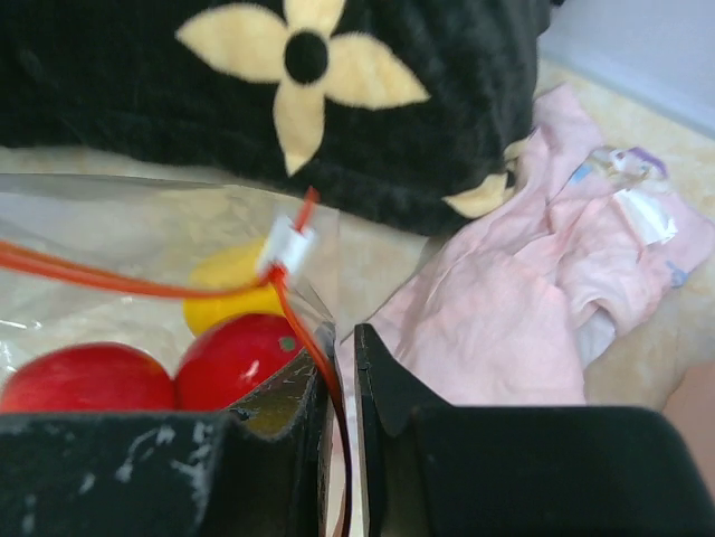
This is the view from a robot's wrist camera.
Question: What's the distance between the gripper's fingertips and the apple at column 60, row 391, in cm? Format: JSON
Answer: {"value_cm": 10.2}

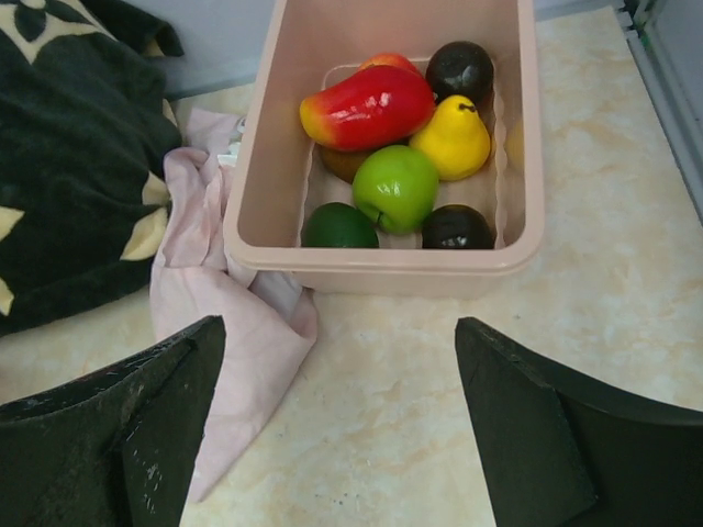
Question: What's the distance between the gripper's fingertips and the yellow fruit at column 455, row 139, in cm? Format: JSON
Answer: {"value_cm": 28.3}

